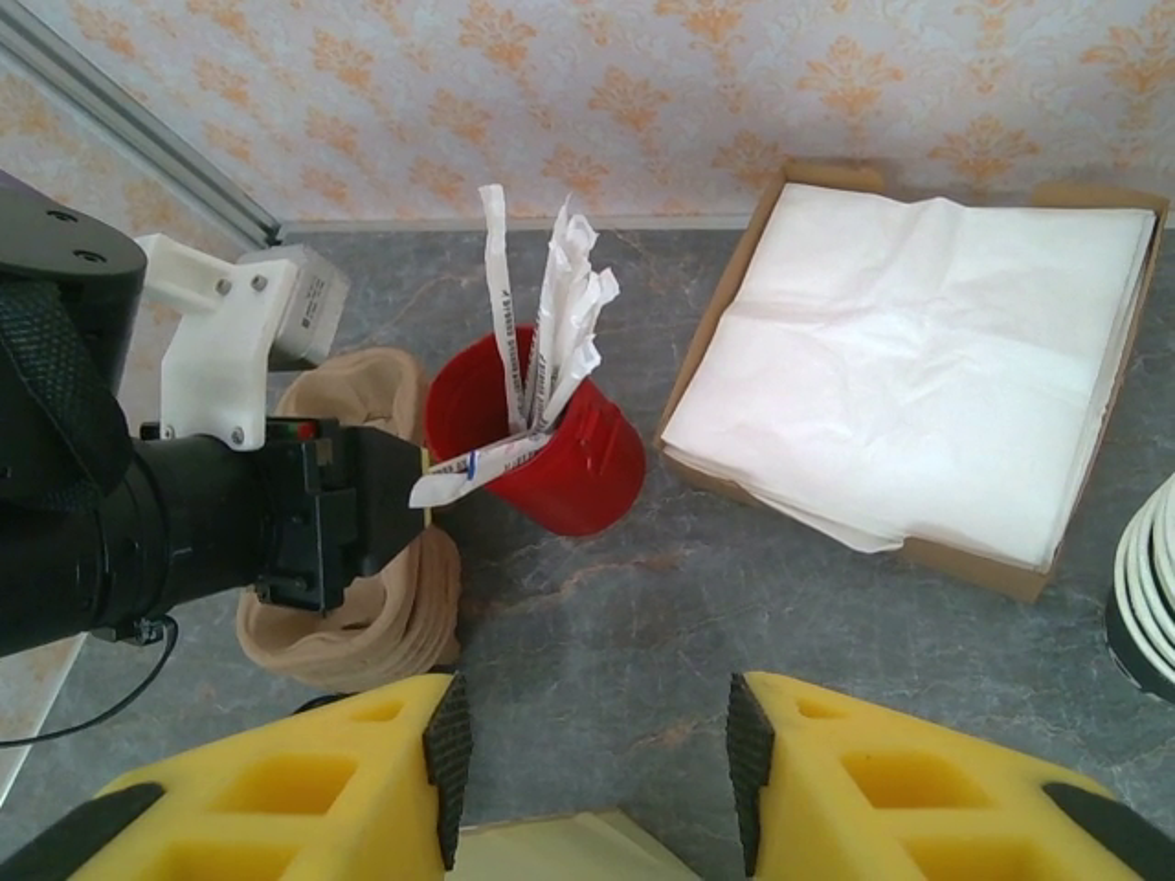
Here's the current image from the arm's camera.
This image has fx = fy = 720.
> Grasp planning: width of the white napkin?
20.2 centimeters
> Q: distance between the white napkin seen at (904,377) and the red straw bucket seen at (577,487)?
18.9 centimeters
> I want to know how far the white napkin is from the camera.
38.6 centimeters
